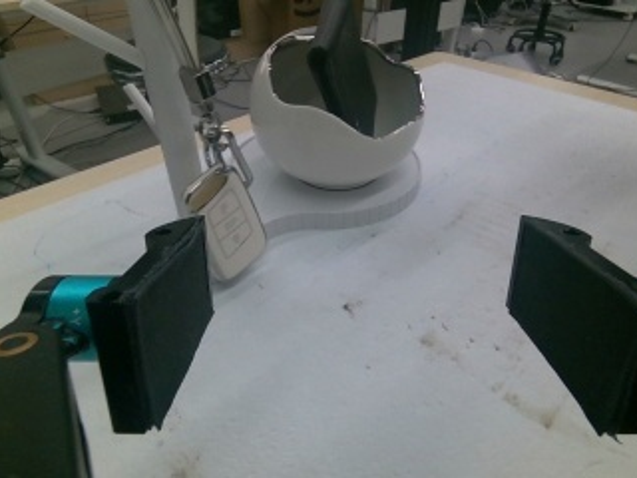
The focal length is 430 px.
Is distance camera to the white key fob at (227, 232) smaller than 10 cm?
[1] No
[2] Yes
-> 1
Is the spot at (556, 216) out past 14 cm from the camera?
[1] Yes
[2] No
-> 1
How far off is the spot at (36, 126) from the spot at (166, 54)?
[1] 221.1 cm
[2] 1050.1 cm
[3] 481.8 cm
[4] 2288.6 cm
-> 1
